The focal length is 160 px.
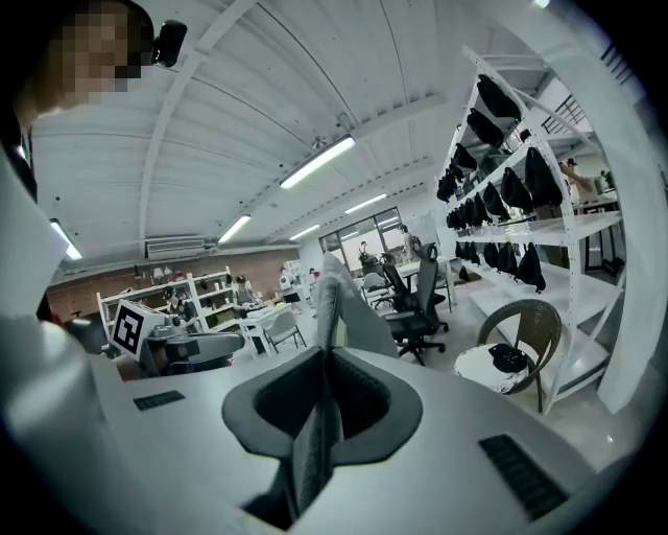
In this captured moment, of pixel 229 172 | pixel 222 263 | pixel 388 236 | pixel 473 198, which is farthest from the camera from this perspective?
pixel 388 236

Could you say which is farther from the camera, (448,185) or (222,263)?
(222,263)

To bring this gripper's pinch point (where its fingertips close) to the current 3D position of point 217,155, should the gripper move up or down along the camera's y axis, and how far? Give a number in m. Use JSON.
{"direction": "up", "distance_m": 1.461}

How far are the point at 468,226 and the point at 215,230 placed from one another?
4.733 metres

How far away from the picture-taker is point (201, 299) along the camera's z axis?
9.578ft

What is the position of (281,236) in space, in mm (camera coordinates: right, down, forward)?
(-1535, -950, 4642)

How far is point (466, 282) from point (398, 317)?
9.074 feet

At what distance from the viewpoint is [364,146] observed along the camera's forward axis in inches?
89.30

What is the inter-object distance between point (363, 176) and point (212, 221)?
347.4 centimetres

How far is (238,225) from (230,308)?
2057mm

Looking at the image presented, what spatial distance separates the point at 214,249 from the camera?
3.514 m

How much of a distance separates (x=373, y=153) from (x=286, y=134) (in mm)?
1659

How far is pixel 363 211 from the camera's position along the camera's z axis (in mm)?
4608

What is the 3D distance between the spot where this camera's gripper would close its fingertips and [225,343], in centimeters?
16.0

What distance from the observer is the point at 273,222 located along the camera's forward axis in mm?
4163

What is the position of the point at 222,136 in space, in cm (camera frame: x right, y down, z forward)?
(-122.2, -147.9, 125.5)

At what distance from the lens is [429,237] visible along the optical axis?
428.9cm

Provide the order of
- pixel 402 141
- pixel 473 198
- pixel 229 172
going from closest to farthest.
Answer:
pixel 473 198 → pixel 229 172 → pixel 402 141

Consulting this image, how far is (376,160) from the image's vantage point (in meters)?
2.740

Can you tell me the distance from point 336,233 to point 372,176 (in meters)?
1.969

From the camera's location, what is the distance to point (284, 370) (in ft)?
0.246

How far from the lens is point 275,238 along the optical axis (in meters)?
4.649

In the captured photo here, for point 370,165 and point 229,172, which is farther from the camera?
point 370,165

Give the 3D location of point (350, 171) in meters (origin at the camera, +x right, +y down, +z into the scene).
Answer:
(0.381, -1.975, 2.949)

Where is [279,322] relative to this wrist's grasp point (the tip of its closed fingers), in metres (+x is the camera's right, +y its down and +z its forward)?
(-0.677, 0.658, 1.838)

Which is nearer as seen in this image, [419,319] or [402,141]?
[419,319]

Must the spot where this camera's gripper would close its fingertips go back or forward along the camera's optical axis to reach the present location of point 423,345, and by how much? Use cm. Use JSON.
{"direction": "forward", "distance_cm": 128.5}
